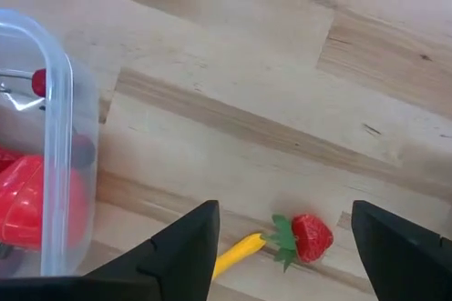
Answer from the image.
> does the tupperware fall within 11 cm of gripper tips
True or false?
false
> Quick sanity check: is the strawberry located at column 302, row 237 closer than 13 cm to the end effector tips? True or false?
true
